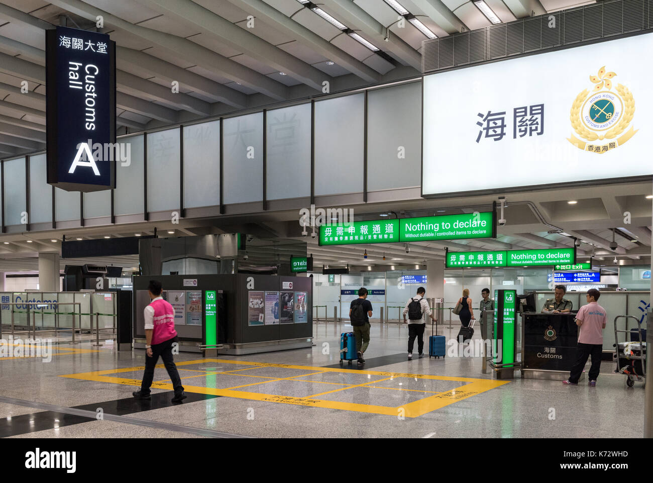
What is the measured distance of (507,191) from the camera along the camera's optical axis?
11945 millimetres

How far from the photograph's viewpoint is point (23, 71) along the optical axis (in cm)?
1236

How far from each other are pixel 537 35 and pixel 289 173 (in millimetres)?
6585

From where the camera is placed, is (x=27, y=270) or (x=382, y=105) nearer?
(x=382, y=105)

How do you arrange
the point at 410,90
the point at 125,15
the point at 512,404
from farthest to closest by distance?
the point at 410,90, the point at 125,15, the point at 512,404

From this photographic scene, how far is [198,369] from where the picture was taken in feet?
41.0

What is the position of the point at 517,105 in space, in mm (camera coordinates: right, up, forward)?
(3906, 2789, 11883)

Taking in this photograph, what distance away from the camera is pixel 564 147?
37.4 ft

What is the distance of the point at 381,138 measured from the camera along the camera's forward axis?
44.7ft

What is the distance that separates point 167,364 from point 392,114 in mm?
7955

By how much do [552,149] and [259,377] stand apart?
730 centimetres

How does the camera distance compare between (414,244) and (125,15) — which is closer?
(125,15)

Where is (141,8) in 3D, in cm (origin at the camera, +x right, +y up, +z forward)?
(-331, 417, 1038)

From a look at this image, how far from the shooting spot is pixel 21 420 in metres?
7.20

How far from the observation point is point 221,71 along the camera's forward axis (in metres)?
12.7

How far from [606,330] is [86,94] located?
13.4 m

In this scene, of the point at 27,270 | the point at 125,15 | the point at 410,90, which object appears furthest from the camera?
the point at 27,270

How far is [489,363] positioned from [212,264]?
318 inches

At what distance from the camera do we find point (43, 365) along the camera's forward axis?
13164mm

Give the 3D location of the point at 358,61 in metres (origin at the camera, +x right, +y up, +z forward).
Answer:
(0.73, 4.06, 13.09)

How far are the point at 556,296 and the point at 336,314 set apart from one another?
30.6m

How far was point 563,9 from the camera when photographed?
11.3 meters

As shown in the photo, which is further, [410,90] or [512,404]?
[410,90]
